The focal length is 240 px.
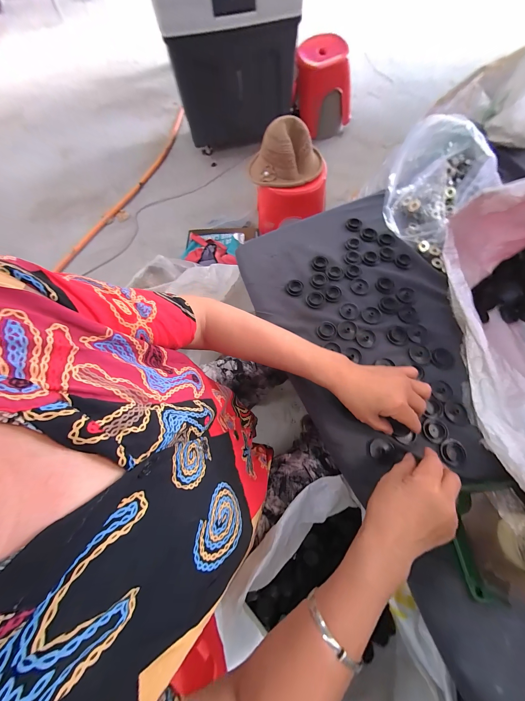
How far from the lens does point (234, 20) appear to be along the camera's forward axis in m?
0.94

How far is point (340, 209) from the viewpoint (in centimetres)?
53.2

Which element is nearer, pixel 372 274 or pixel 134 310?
pixel 134 310

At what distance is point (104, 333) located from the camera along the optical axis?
229 mm

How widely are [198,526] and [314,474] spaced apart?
0.24m

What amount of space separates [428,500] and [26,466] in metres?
0.34

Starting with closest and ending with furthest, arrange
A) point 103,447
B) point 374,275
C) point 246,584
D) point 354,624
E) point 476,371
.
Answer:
point 103,447, point 354,624, point 246,584, point 476,371, point 374,275

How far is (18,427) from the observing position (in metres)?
0.14

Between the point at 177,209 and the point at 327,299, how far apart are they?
1189mm

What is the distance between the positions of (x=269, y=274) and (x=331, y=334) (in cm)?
16.8

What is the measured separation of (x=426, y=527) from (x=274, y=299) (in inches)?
14.69

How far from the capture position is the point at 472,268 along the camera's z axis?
1.283 feet

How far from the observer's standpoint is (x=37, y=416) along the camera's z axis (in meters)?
0.15

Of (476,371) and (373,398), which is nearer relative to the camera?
(373,398)

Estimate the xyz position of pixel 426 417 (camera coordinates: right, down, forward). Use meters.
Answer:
(0.248, 0.102, 0.359)

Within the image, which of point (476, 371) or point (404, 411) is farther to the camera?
point (476, 371)

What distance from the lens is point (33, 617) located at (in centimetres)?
12.0

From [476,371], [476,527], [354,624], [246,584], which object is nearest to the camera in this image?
[354,624]

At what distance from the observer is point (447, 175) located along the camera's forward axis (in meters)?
0.50

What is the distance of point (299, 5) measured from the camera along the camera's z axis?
3.389ft

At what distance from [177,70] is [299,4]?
59.2cm

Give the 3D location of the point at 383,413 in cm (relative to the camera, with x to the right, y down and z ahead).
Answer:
(15.6, 8.1, 30.6)

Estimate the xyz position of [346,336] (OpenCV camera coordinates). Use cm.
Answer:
(14.6, -2.4, 41.2)
